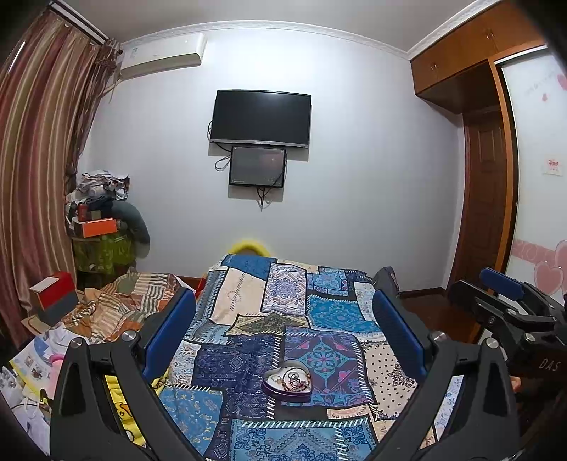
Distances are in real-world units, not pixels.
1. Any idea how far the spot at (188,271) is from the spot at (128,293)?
0.801 m
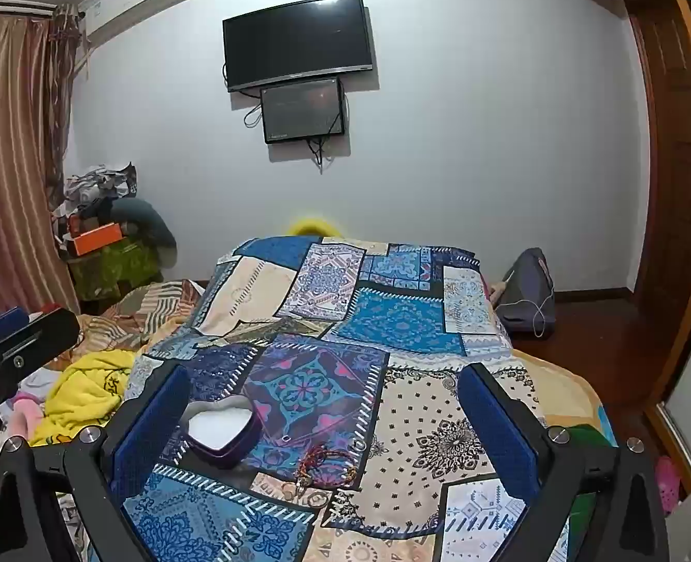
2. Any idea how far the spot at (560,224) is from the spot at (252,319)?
1.676 m
